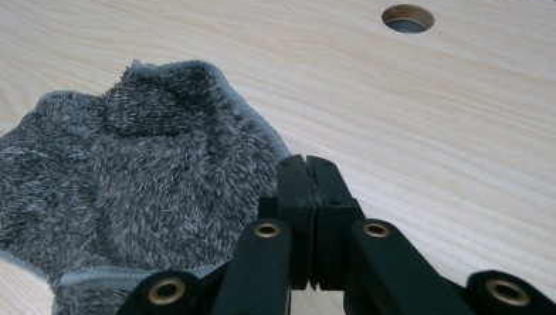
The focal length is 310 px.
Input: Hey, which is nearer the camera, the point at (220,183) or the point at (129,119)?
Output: The point at (220,183) is nearer.
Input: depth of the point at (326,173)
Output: The camera is 10.1 centimeters from the point at (326,173).
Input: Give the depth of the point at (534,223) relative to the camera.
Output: About 18.5 centimeters.
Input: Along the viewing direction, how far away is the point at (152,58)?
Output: 30.1 centimeters, roughly.
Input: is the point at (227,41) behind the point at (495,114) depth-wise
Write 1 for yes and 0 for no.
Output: 1
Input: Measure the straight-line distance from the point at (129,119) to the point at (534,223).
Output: Estimated: 28.7 centimeters.
